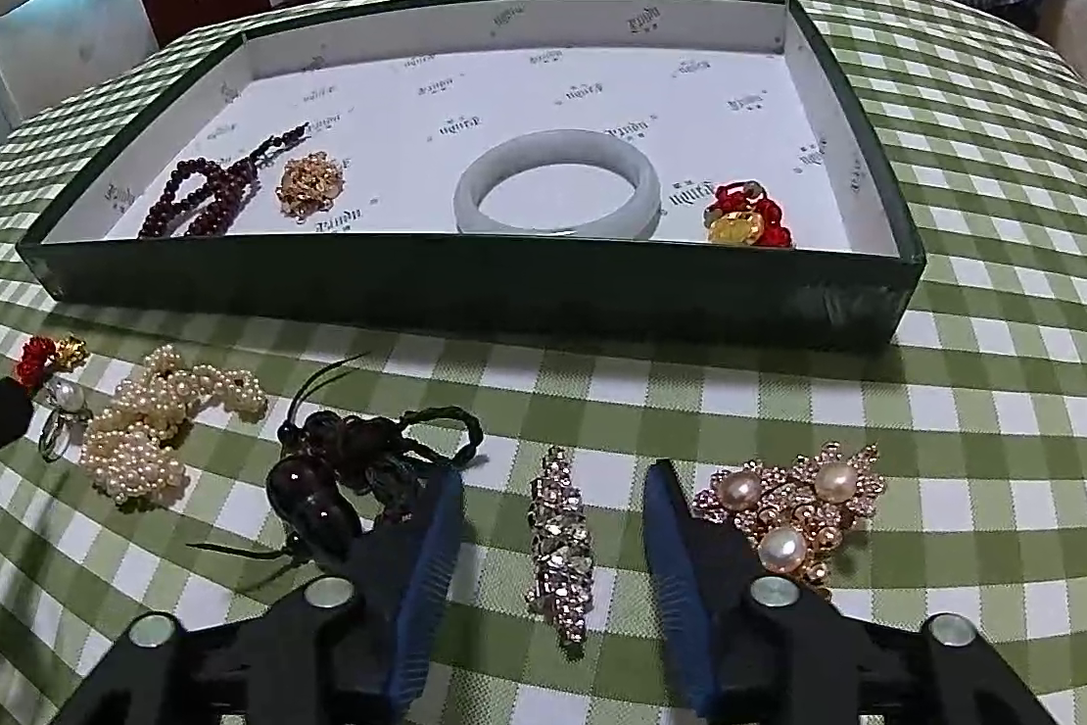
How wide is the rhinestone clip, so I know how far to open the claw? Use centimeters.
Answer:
1.3
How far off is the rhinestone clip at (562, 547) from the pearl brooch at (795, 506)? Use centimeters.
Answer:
4.9
